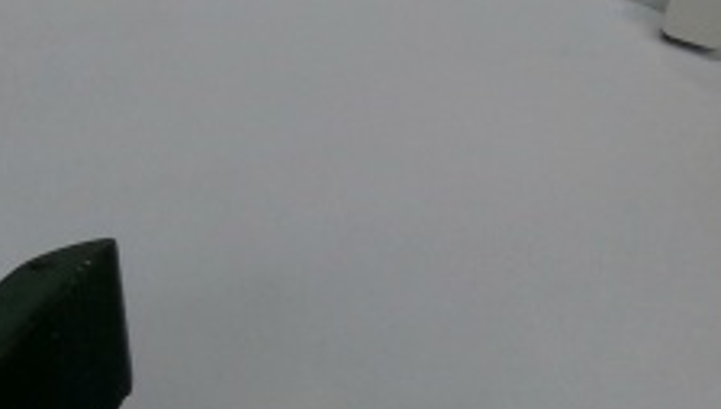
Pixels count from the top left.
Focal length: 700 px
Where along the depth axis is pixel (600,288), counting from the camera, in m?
0.238 m

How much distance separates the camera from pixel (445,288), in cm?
22.8 cm

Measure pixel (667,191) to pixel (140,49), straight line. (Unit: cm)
23.4 cm

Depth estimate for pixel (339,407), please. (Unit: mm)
190 mm

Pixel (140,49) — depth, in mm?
312 mm

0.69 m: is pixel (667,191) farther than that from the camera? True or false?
false

